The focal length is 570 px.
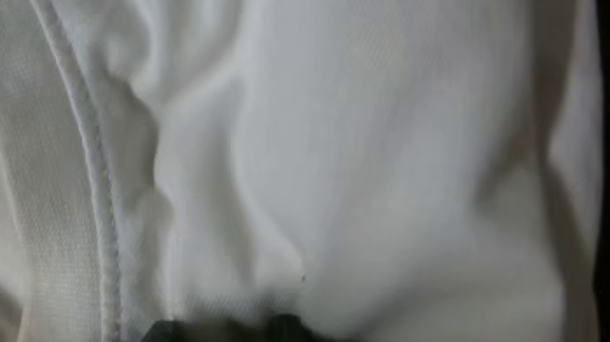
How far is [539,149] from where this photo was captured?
9.3 cm

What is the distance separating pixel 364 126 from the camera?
0.277 ft

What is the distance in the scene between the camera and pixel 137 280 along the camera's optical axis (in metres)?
0.091

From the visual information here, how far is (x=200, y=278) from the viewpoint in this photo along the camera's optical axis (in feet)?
0.292

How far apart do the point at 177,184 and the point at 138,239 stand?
0.011 m

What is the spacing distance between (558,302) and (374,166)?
3.2 cm

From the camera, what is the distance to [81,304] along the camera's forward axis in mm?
89

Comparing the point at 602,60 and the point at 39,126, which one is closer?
the point at 39,126

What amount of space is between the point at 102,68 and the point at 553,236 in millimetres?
75

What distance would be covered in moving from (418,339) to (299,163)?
0.031 m

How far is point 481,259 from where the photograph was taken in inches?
3.34

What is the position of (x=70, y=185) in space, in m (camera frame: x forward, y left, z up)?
(0.089, 0.038, -0.002)

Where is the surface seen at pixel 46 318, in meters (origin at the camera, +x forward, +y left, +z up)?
(0.088, 0.042, -0.024)

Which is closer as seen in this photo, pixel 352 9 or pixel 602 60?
pixel 352 9

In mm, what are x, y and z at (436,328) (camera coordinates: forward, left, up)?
(87, -19, -23)

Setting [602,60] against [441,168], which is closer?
[441,168]

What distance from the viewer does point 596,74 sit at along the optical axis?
0.098 metres

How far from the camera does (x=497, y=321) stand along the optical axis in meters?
0.086

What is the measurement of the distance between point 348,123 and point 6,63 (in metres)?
0.057

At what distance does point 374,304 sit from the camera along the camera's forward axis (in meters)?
0.087

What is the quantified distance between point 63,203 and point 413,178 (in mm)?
55
